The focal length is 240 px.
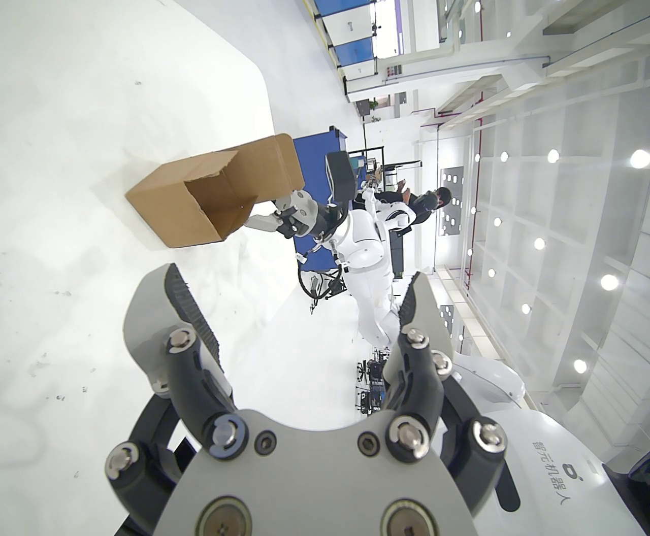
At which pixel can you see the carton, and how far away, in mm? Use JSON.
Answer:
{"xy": [177, 204], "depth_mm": 264}

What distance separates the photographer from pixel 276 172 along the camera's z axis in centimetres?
33.2

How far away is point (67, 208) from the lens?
210mm

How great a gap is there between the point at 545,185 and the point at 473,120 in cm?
329.1

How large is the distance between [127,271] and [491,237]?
27.408ft

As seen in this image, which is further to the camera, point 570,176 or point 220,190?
point 570,176

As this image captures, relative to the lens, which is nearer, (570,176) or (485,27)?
(570,176)

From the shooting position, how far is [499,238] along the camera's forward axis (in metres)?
6.421

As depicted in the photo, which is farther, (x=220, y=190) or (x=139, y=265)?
(x=220, y=190)

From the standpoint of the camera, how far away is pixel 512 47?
4.322m

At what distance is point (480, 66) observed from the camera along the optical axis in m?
4.744

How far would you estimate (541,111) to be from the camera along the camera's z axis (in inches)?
187.09

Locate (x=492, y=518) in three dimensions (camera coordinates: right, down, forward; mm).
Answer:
(197, 274, 241)

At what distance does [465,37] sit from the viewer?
5.121 m

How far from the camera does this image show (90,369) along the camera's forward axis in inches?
8.71

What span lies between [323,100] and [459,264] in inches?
235.24

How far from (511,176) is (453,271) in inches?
114.62

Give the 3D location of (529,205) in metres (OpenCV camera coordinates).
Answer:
(4.881, -1.580, 5.320)
